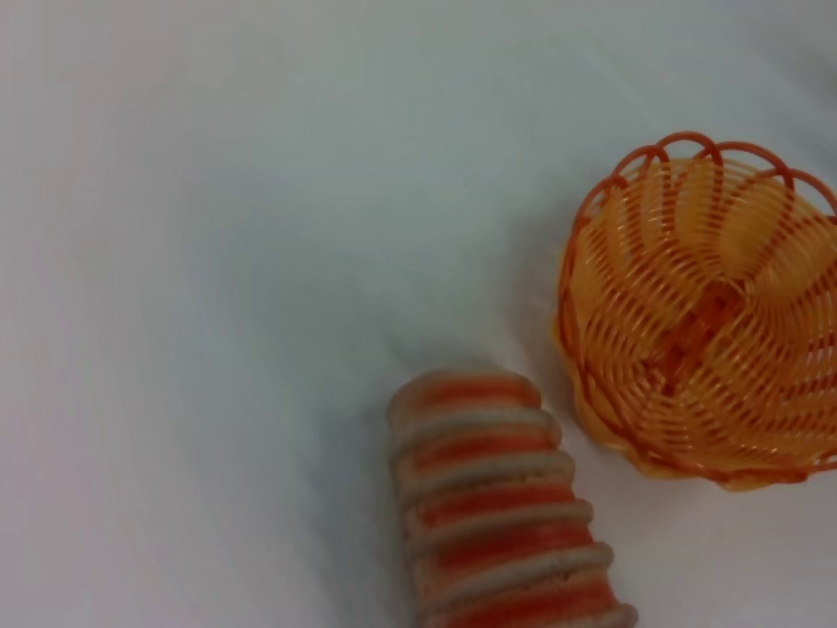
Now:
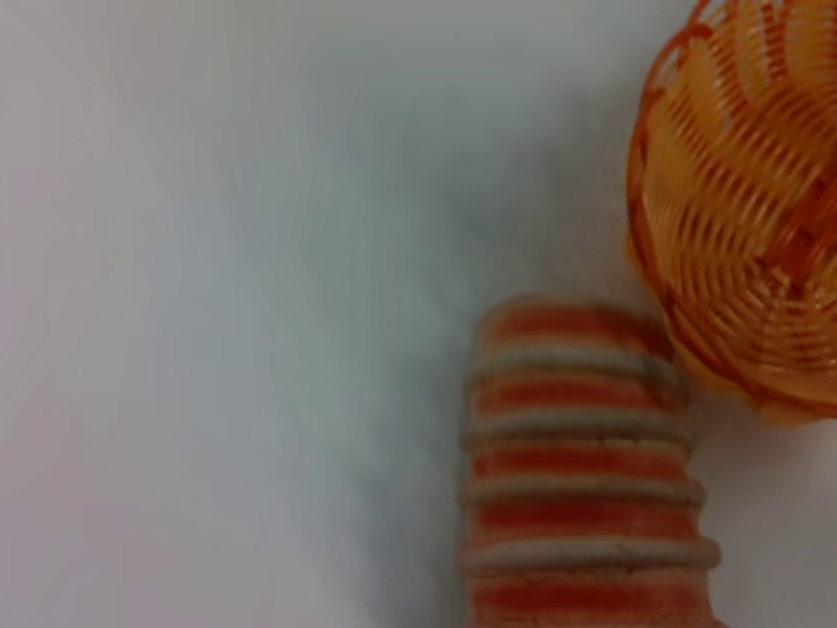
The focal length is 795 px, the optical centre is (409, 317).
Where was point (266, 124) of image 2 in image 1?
[264, 186]
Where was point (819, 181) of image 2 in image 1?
[690, 313]
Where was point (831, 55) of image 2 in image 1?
[708, 223]
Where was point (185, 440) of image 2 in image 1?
[164, 429]
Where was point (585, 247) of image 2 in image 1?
[510, 333]
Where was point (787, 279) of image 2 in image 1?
[663, 379]
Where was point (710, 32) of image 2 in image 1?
[626, 185]
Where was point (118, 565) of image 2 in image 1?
[92, 526]
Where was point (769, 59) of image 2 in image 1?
[663, 216]
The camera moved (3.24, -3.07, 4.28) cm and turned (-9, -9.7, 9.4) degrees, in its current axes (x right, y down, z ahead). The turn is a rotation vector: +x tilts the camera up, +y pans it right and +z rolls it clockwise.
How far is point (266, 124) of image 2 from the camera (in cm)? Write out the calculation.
Match in image 1: (264, 186)
Lens distortion: small
Without the rotation = (264, 186) rotated by (9, 9.7, -9.4) degrees = (367, 73)
Parallax in x = 367 − 266 = 101 px
Pixels from centre = 367 − 409 = -42 px
Depth = (focal length × move right − pixels from centre × move ahead) / parallax = (795 × 3.24 − (-42) × 4.28) / 101 = (2575.8 − (-179.76)) / 101 = 2755.56 / 101 = 27.3 cm
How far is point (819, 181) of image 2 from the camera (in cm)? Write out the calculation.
Match in image 1: (690, 313)
Lens distortion: small
Without the rotation = (690, 313) rotated by (9, 9.7, -9.4) degrees = (844, 119)
Parallax in y = 119 − 181 = -62 px
Pixels from centre = 119 − 317 = -198 px
Depth = (focal length × move down − pixels from centre × move ahead) / parallax = (795 × (-3.07) − (-198) × 4.28) / (-62) = (-2440.65 − (-847.44)) / (-62) = -1593.21 / (-62) = 25.7 cm
